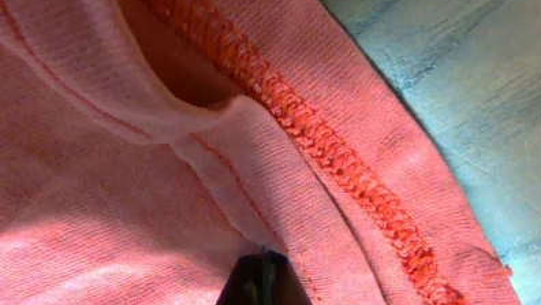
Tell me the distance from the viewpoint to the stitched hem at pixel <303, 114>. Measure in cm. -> 7.7
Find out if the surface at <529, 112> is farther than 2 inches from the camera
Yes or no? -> Yes
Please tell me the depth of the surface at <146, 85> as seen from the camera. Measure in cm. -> 6.7
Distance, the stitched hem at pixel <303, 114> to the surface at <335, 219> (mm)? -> 26
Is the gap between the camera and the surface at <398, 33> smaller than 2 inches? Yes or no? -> No
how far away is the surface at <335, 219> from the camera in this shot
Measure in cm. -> 9.1
